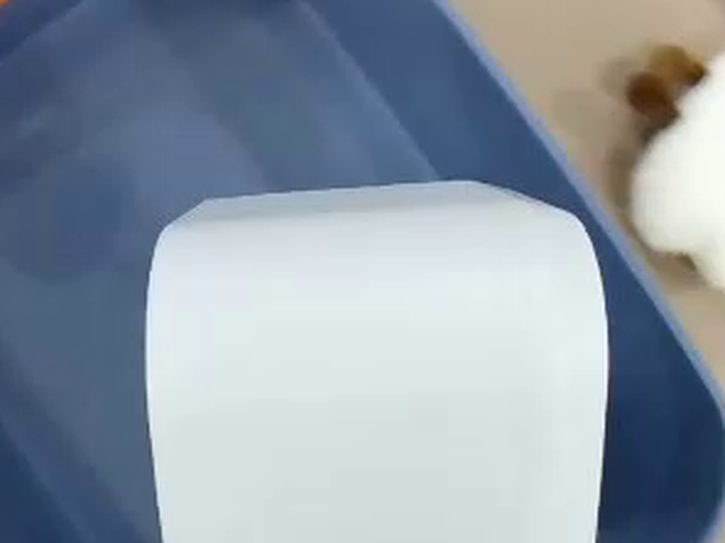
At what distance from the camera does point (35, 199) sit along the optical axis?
31.1 cm

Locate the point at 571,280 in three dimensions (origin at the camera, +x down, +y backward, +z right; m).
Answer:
(0.001, -0.083, 0.020)

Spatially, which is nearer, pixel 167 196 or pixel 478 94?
pixel 478 94

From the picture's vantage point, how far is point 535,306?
0.081 m

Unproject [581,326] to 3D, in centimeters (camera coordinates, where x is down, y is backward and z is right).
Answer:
(0.5, -8.3, 2.1)

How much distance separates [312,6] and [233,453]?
0.889 ft

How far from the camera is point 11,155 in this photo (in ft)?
1.023

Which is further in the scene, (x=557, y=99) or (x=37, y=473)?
(x=557, y=99)

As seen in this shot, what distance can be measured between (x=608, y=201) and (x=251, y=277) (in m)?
0.283

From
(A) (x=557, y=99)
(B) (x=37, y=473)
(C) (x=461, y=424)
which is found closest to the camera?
(C) (x=461, y=424)

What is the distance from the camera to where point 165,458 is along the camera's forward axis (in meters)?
0.082

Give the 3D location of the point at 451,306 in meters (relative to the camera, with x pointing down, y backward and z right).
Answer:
(0.003, -0.081, 0.008)

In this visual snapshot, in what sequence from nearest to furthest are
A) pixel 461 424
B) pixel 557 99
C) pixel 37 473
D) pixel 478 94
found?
1. pixel 461 424
2. pixel 478 94
3. pixel 37 473
4. pixel 557 99

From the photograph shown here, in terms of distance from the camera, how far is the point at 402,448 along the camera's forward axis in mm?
82

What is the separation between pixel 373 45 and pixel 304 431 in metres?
0.241

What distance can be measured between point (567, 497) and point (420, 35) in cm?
20.4

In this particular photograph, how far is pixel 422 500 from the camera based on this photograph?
0.083m

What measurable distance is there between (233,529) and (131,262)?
242 mm

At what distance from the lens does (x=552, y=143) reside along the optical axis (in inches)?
9.44

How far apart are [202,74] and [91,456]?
0.478 feet

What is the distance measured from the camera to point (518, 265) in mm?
82

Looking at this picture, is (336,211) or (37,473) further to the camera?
(37,473)

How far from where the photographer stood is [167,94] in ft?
1.053
